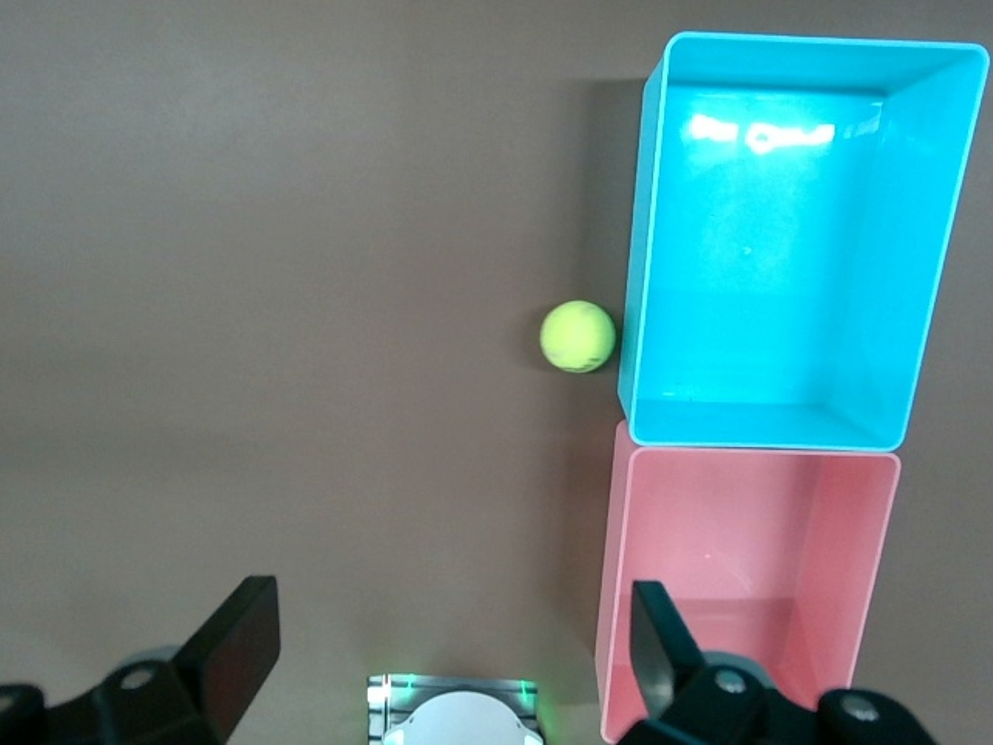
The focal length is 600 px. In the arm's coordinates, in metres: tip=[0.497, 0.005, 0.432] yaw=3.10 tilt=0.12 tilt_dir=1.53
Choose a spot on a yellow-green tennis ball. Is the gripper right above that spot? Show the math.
Yellow-green tennis ball: pixel (577, 329)
Spot straight below the gripper: (484, 334)
Offset right in the picture ≈ 0.084 m
Offset up in the picture ≈ 0.011 m
Picture right, in the arm's axes = (cos(yaw), sin(yaw)) = (cos(3.10), sin(3.10)) = (-0.999, 0.042)
Picture up, in the arm's axes = (-sin(yaw), cos(yaw)) = (-0.042, -0.999)
Move = offset right * picture right + offset up * picture up = 0.084 * (-0.999, 0.042) + 0.011 * (-0.042, -0.999) = (-0.084, -0.007) m
Target = tip + move = (0.497, 0.005) + (-0.084, -0.007) = (0.413, -0.002) m
Distance to move = sqrt((-0.084)^2 + (-0.007)^2) = 0.084 m
Lined up (within 0.02 m)? 0.084 >= 0.02, so no
